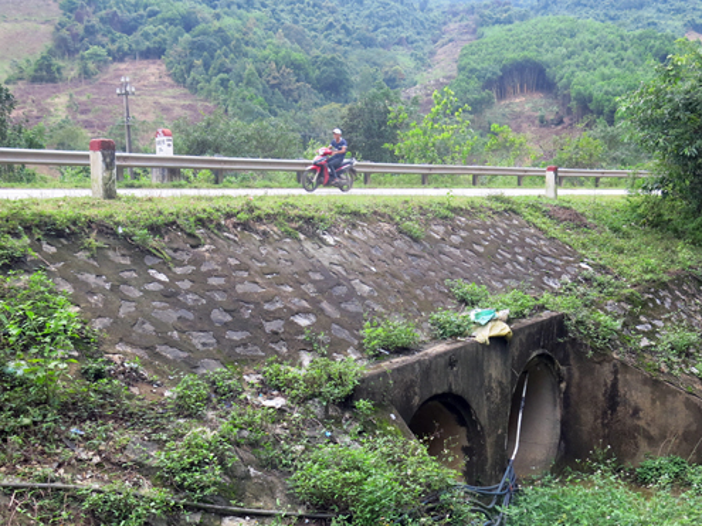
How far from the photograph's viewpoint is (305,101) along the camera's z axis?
56.2 m

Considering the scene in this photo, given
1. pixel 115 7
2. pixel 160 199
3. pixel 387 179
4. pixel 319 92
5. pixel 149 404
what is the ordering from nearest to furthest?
pixel 149 404 < pixel 160 199 < pixel 387 179 < pixel 319 92 < pixel 115 7

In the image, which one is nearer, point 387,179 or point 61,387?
point 61,387

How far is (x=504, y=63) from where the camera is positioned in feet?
239

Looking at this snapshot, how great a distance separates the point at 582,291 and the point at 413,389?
522cm

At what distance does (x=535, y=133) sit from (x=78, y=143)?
150ft

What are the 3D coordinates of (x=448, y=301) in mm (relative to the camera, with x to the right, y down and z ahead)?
(1358, 532, 8630)

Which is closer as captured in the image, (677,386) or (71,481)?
(71,481)

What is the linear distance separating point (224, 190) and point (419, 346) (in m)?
5.18

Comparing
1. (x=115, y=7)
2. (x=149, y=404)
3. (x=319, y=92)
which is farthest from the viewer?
(x=115, y=7)

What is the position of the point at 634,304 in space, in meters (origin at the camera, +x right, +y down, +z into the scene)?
(4.81, 0.69, 10.36)

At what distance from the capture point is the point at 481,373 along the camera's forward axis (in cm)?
753

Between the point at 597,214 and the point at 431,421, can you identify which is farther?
the point at 597,214

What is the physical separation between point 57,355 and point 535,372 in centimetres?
695

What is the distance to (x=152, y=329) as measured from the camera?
18.6 feet

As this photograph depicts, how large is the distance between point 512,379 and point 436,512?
355cm

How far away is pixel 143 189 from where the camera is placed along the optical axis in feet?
34.7

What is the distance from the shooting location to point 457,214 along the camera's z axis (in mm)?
11544

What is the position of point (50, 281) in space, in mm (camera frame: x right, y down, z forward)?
(-2477, 160, 5392)

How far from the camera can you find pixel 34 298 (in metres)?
5.12

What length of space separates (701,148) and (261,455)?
11.5 metres

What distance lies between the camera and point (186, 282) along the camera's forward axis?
642 cm

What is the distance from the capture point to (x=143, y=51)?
2693 inches
